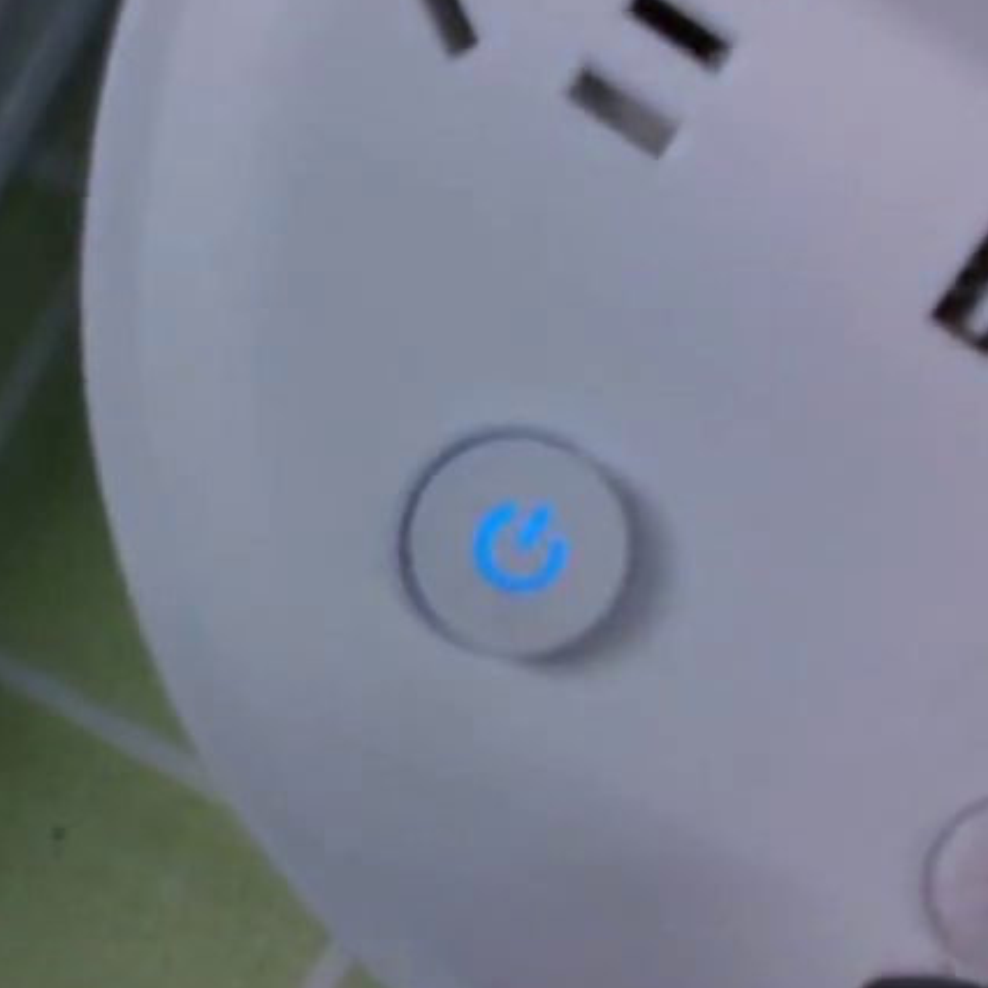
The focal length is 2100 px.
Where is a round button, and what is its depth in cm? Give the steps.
Pixel: (520, 518)
Edges: (404, 546), (629, 546)
Span in pixels = 629 - 404 = 225 px
Actual span ≈ 1.5 cm
Depth = focal length * actual span / span in pixels = 2100 * 1.5 / 225 = 14.0 cm
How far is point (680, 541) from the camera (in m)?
0.14
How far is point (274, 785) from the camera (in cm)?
15.2
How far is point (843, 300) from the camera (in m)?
0.14
